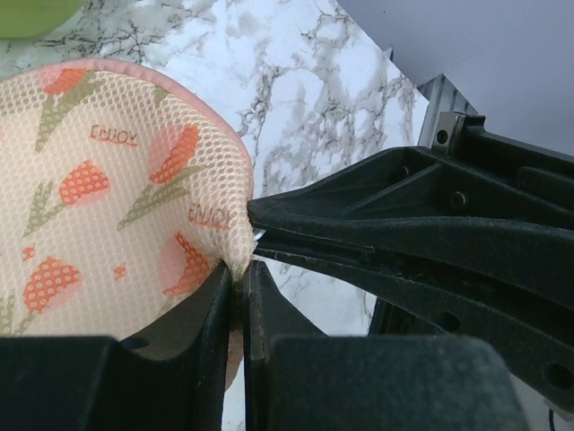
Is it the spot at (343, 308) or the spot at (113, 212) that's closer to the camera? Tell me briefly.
The spot at (113, 212) is nearer.
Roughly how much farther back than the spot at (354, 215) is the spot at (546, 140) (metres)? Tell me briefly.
0.454 meters more distance.
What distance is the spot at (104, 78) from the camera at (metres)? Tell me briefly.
Somewhere near 0.162 meters.
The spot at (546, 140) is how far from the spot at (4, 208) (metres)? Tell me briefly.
Around 0.681 meters.
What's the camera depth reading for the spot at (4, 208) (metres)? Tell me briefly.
Roughly 0.148 meters from the viewpoint.
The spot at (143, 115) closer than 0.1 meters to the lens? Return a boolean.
false
